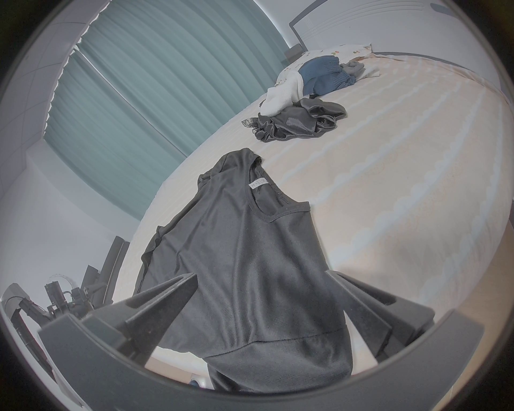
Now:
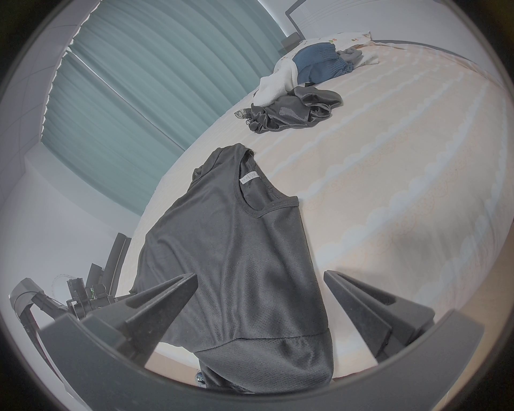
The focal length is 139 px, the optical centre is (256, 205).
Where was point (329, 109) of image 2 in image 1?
[334, 121]
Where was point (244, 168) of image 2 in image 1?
[252, 174]
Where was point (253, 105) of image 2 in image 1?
[260, 114]
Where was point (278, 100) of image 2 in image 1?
[284, 110]
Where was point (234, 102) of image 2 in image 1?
[238, 111]
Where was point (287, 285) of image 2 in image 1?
[303, 285]
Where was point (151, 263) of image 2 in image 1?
[155, 267]
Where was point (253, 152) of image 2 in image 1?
[261, 160]
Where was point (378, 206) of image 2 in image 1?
[384, 210]
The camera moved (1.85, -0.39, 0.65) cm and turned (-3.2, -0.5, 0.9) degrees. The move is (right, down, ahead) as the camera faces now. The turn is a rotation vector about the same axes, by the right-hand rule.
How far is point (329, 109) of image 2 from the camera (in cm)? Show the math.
Match in image 1: (334, 121)
Lens distortion: too large to triangulate
Depth by eye ≈ 20.8 cm
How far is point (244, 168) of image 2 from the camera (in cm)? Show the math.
Match in image 1: (252, 174)
Lens distortion: small
With the camera's turn undone = (252, 174) rotated by (3.2, 0.5, -0.9) degrees = (253, 166)
Disparity in x = 253 − 244 = 9 px, too small to triangulate
Depth by eye ≈ 26.6 cm
